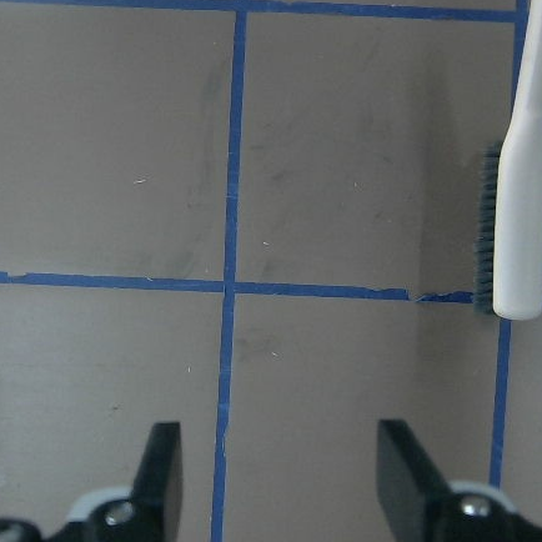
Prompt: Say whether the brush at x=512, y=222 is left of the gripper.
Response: no

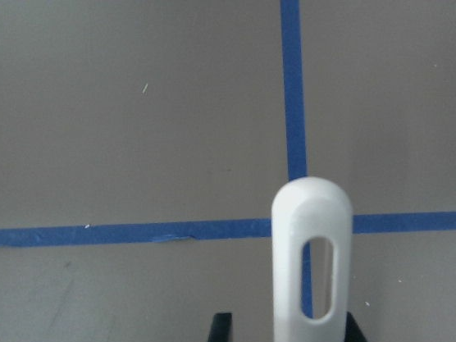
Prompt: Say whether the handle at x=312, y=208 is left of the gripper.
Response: no

